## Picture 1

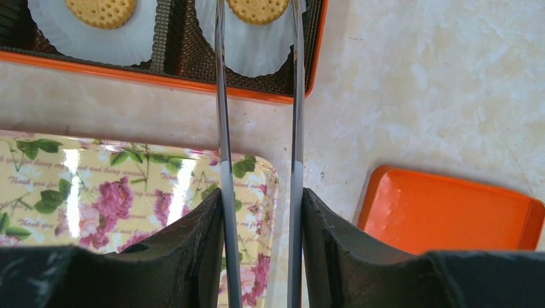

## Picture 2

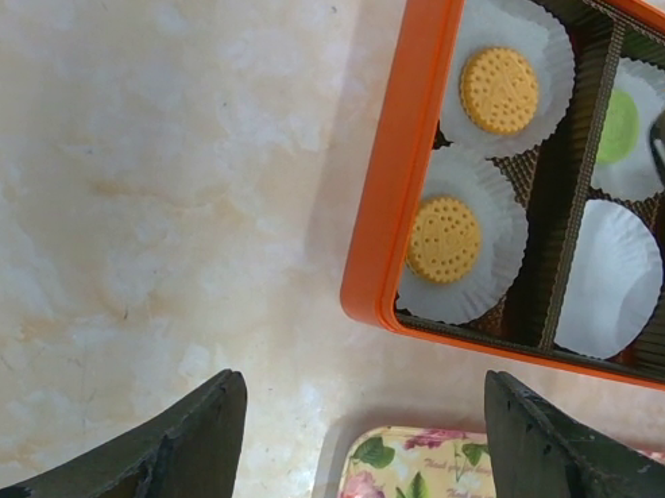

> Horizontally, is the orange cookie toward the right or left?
right
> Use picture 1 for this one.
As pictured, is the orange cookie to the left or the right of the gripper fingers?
left
